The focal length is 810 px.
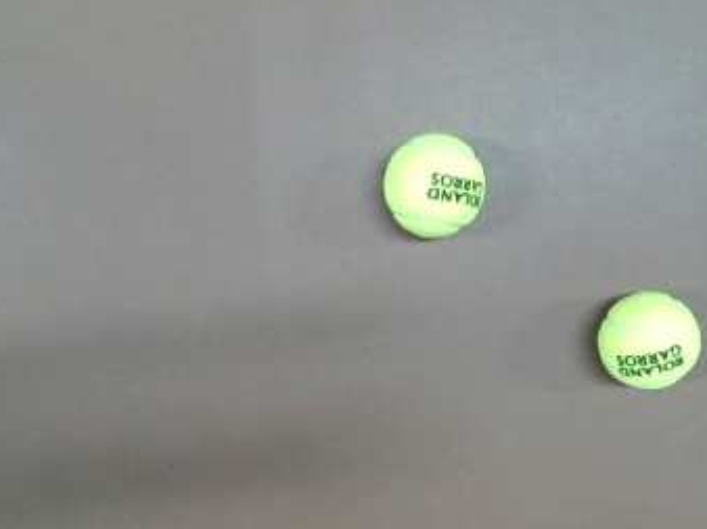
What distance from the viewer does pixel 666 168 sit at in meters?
0.574

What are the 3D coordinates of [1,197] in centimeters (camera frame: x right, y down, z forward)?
(-25.4, -4.7, 60.5)

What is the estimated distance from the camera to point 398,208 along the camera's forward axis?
53.9 cm

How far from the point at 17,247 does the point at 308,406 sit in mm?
242

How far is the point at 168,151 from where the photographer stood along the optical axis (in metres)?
0.595

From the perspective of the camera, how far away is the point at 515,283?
0.588m

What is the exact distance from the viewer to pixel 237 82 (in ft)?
1.929

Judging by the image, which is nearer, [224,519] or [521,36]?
[521,36]

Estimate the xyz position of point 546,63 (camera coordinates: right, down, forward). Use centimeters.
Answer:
(13.5, -13.9, 57.3)

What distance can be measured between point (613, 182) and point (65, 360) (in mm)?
423

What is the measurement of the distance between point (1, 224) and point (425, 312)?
0.316 meters

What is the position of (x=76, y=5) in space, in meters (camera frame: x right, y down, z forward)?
(-0.191, -0.178, 0.591)

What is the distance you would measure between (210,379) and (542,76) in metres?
0.325

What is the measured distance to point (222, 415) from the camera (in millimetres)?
608

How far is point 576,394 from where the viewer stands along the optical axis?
1.939ft

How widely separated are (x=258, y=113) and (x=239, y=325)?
0.152 meters

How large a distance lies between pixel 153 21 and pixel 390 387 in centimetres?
30.8

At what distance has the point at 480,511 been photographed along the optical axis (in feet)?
1.979

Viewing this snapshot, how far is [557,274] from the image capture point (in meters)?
0.585
